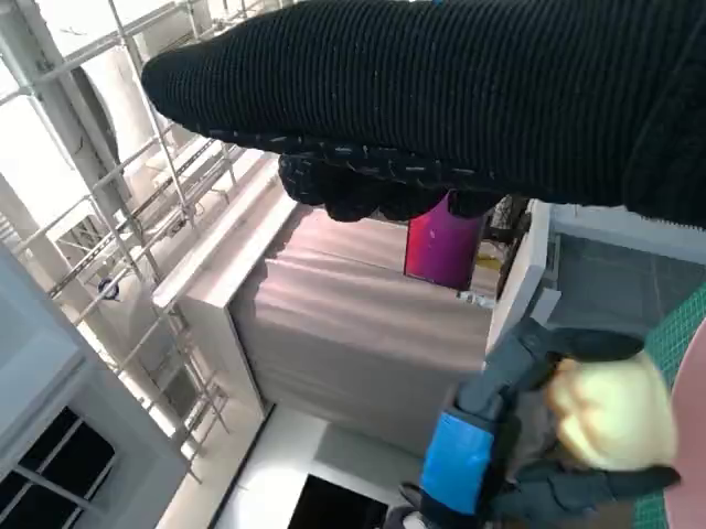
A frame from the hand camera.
Q: How far is the roll @ (613, 412) from me, looking through this camera? I need it in m.
A: The depth is 0.196m.
Q: Can you tell me which is farther away, the spot at (499, 440) or the spot at (601, 184)?
A: The spot at (499, 440) is further.
Q: Please tell me the depth of the spot at (380, 108) as seen from the camera. I need it in m.
A: Maybe 0.097m.
Q: What depth would a depth sensor at the camera report for the spot at (532, 163)? I need it in m.
A: I'd say 0.095m.
Q: From the camera, how far is the spot at (439, 97)? I need it in m.
A: Somewhere near 0.094m.
Q: depth of the spot at (693, 132)
I need it in m.
A: About 0.077m from the camera.
